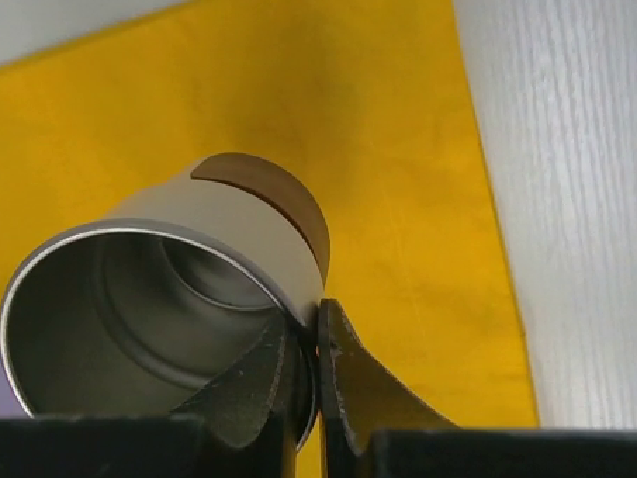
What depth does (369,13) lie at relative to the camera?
0.646ft

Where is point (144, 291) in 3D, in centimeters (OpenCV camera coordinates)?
(-5.6, 1.7, 17.8)

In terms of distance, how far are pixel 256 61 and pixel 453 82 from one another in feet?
0.247

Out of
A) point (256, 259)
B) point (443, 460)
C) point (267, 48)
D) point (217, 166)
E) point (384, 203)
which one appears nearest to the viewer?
point (443, 460)

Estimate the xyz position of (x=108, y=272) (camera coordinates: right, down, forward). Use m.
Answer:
(-0.063, 0.010, 0.167)

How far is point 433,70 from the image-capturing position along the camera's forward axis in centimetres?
20.3

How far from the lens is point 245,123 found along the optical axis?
22.4cm

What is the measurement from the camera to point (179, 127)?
229 mm

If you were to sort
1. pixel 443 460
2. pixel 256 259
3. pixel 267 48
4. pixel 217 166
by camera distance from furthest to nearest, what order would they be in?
pixel 267 48 → pixel 217 166 → pixel 256 259 → pixel 443 460

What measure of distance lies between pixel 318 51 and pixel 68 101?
110 millimetres

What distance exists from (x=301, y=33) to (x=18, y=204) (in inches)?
6.24

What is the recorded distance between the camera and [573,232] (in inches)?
8.85

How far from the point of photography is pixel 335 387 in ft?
0.283

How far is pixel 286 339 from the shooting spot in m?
0.110

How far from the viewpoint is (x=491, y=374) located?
0.861ft

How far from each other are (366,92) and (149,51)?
87mm

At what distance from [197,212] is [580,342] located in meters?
0.196

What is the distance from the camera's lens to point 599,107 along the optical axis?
0.200m

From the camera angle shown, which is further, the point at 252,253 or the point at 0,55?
the point at 0,55

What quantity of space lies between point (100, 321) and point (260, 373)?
0.090m

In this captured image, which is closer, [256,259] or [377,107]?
[256,259]

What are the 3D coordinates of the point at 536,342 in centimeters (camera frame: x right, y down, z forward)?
(10.0, 4.8, 25.2)

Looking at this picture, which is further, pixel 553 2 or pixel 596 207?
pixel 596 207
